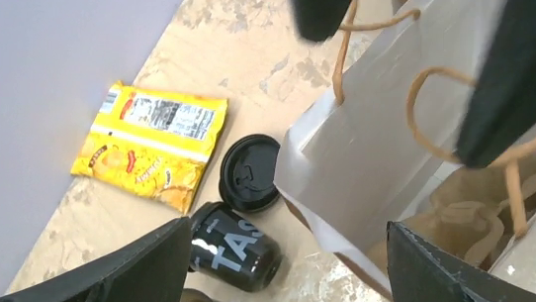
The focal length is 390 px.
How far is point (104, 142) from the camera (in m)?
0.589
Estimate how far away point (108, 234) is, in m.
0.563
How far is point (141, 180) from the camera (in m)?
0.549
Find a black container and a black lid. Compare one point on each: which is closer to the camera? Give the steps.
Black container: pixel (232, 250), depth ≈ 41.9 cm
Black lid: pixel (247, 189), depth ≈ 50.4 cm
Compare the depths: 41.9 < 50.4
Answer: black container
